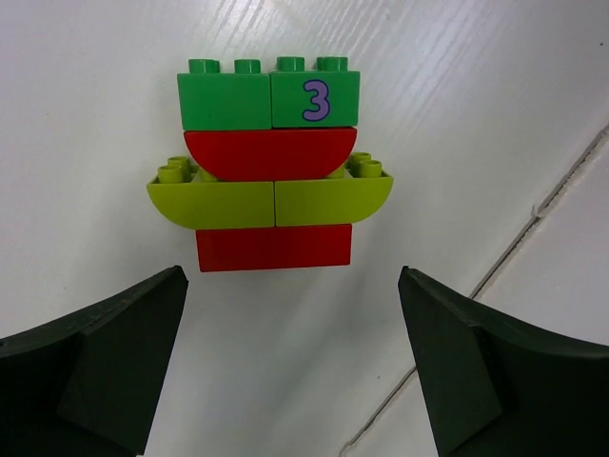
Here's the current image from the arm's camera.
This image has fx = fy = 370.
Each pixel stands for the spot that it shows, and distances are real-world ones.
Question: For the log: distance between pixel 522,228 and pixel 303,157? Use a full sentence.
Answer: The distance separating pixel 522,228 and pixel 303,157 is roughly 13.4 centimeters.

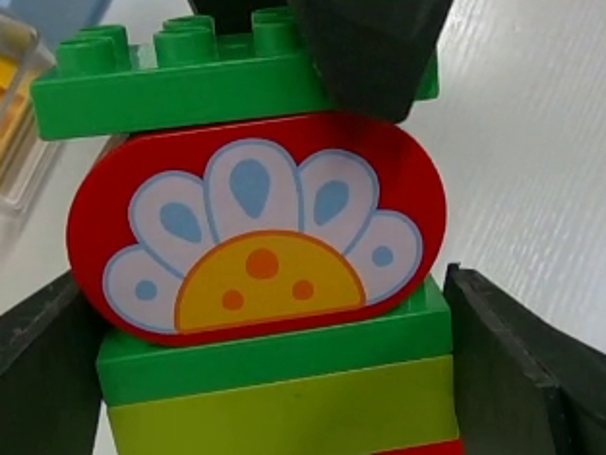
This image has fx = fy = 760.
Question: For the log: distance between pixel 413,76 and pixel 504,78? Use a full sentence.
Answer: The distance separating pixel 413,76 and pixel 504,78 is roughly 27.0 centimeters.

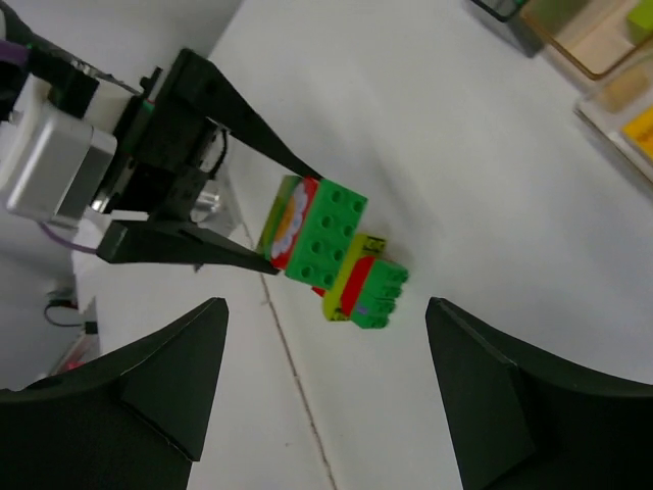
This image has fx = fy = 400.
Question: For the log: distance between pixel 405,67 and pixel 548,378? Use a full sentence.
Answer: The distance separating pixel 405,67 and pixel 548,378 is roughly 40.1 centimeters.

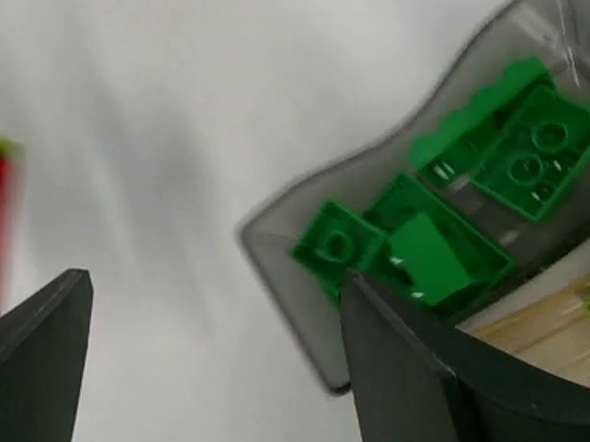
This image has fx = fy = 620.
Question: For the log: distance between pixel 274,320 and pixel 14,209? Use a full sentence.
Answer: The distance separating pixel 274,320 and pixel 14,209 is roughly 22.3 centimeters.

